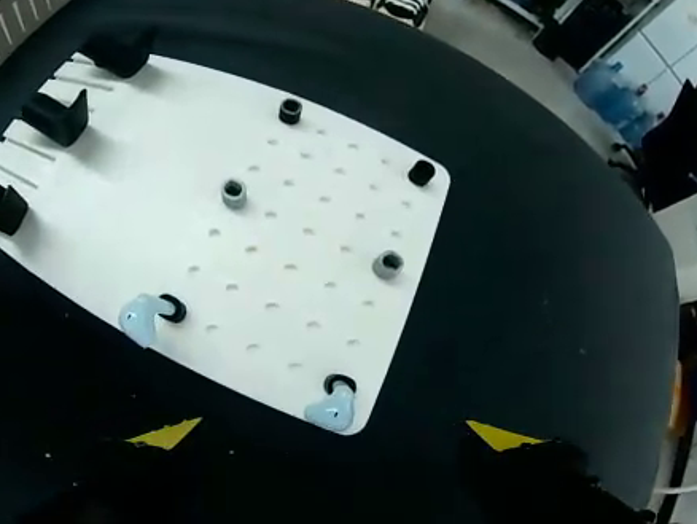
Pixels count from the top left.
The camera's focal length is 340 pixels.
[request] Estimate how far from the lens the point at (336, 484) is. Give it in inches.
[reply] 5.3 inches
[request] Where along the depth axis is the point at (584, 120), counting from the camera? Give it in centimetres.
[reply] 179.5 centimetres
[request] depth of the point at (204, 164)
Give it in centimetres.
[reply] 15.8 centimetres
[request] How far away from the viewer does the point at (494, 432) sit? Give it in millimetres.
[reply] 85 millimetres
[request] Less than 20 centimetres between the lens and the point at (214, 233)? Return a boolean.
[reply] true
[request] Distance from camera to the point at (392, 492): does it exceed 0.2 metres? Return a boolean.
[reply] false
